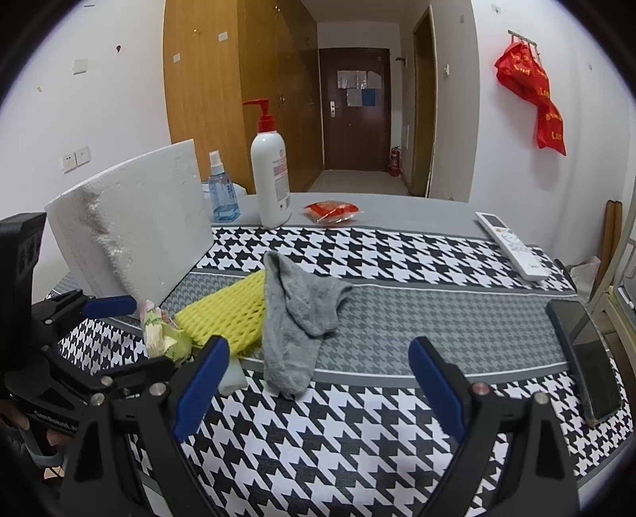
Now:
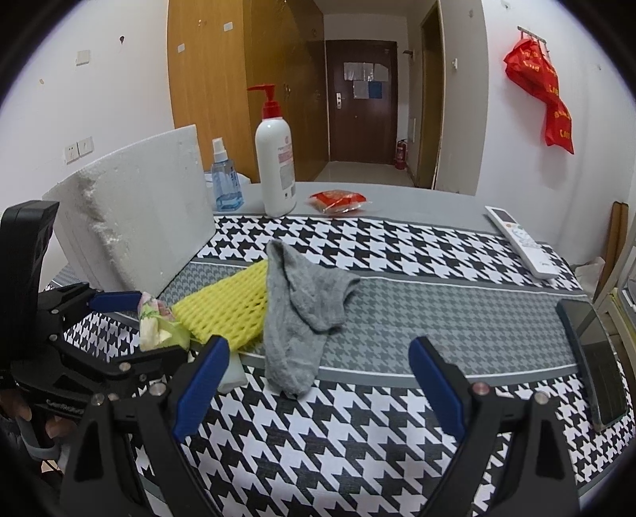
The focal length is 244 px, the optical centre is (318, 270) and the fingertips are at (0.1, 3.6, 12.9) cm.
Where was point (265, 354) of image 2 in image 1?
[264, 358]
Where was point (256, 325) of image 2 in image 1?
[254, 330]
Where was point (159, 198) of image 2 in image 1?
[159, 211]
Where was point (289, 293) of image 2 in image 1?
[285, 301]
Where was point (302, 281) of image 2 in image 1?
[297, 290]
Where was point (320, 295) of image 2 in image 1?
[314, 302]
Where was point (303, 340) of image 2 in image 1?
[299, 344]
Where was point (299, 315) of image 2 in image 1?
[295, 321]
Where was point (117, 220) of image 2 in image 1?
[120, 232]
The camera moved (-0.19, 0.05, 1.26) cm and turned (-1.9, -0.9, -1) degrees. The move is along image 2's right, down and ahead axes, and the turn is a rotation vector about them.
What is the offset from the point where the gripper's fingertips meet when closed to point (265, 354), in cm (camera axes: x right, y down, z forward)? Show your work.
Same point in image 1: (264, 358)
Lens distortion: small
Corrected for the turn = (264, 358) rotated by (1.9, 0.9, 1) degrees = (267, 348)
Disparity in y = 348 − 354 = -6 px, too small to triangulate
Depth ≈ 13.7 cm
Right of the camera ≈ -3.1 cm
Down from the camera ≈ 5.0 cm
From the fingertips = (right, down, depth) − fingertips = (-3.1, 5.0, 13.7) − (0.1, 3.6, 12.9) = (-3.2, 1.4, 0.8) cm
Is that point where the fingertips would close? maybe
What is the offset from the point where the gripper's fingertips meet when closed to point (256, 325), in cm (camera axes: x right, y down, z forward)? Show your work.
Same point in image 1: (254, 330)
Lens distortion: small
Corrected for the turn = (254, 330) rotated by (1.9, 0.9, 1) degrees = (258, 320)
Disparity in y = 320 − 325 = -5 px, too small to triangulate
Depth ≈ 17.6 cm
Right of the camera ≈ -4.7 cm
Down from the camera ≈ 4.1 cm
From the fingertips = (right, down, depth) − fingertips = (-4.7, 4.1, 17.6) − (0.1, 3.6, 12.9) = (-4.8, 0.5, 4.7) cm
Is that point where the fingertips would close? no
